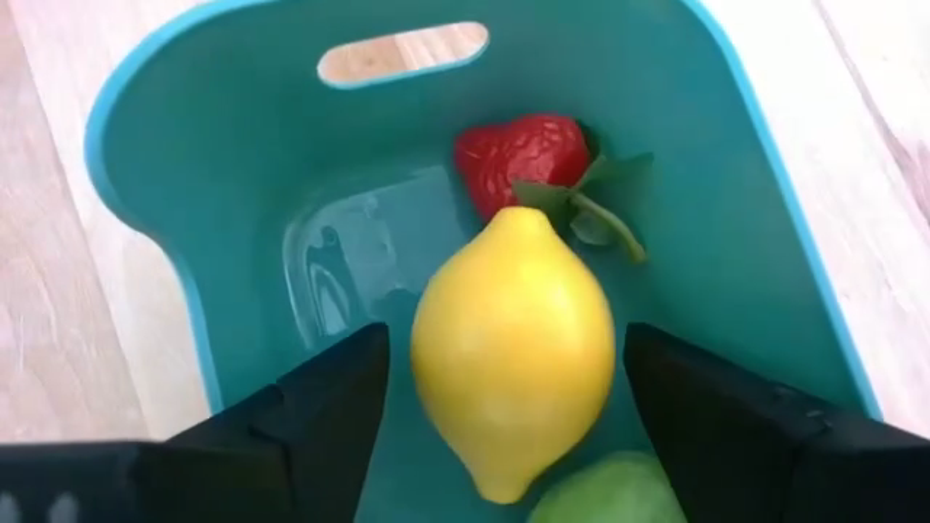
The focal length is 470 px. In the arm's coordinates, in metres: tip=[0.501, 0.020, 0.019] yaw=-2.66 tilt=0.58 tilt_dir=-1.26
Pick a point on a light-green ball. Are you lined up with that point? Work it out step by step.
Light-green ball: at (611, 493)
Where the gripper would land: (512, 348)
Gap right in the picture ≈ 0.016 m
Gap up in the picture ≈ -0.029 m
Picture right, in the arm's axes = (cos(yaw), sin(yaw)) = (cos(-2.66), sin(-2.66)) = (-0.886, -0.463)
Picture up, in the arm's axes = (-sin(yaw), cos(yaw)) = (0.463, -0.886)
Move = gap right · picture right + gap up · picture up = 0.016 · (-0.886, -0.463) + (-0.029) · (0.463, -0.886) = (-0.028, 0.018) m
Target = tip + move = (0.501, 0.020) + (-0.028, 0.018) = (0.473, 0.038) m
Distance to move = √((-0.028)² + 0.018²) = 0.033 m
Lined up (within 0.02 m)? 0.033 ≥ 0.02, so no
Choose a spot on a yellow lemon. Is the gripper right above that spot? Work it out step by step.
Yellow lemon: at (512, 349)
Where the gripper would land: (512, 348)
Gap right in the picture ≈ -0.005 m
Gap up in the picture ≈ -0.002 m
Picture right, in the arm's axes = (cos(yaw), sin(yaw)) = (cos(-2.66), sin(-2.66)) = (-0.886, -0.463)
Picture up, in the arm's axes = (-sin(yaw), cos(yaw)) = (0.463, -0.886)
Move = gap right · picture right + gap up · picture up = -0.005 · (-0.886, -0.463) + (-0.002) · (0.463, -0.886) = (0.004, 0.004) m
Target = tip + move = (0.501, 0.020) + (0.004, 0.004) = (0.505, 0.024) m
Distance to move = √(0.004² + 0.004²) = 0.006 m
Lined up (within 0.02 m)? 0.006 < 0.02, so yes
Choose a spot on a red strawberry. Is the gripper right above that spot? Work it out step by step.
Red strawberry: at (525, 157)
Where the gripper would land: (512, 348)
Gap right in the picture ≈ 0.002 m
Gap up in the picture ≈ 0.042 m
Picture right, in the arm's axes = (cos(yaw), sin(yaw)) = (cos(-2.66), sin(-2.66)) = (-0.886, -0.463)
Picture up, in the arm's axes = (-sin(yaw), cos(yaw)) = (0.463, -0.886)
Move = gap right · picture right + gap up · picture up = 0.002 · (-0.886, -0.463) + 0.042 · (0.463, -0.886) = (0.018, -0.038) m
Target = tip + move = (0.501, 0.020) + (0.018, -0.038) = (0.519, -0.018) m
Distance to move = √(0.018² + (-0.038)²) = 0.042 m
Lined up (within 0.02 m)? 0.042 ≥ 0.02, so no
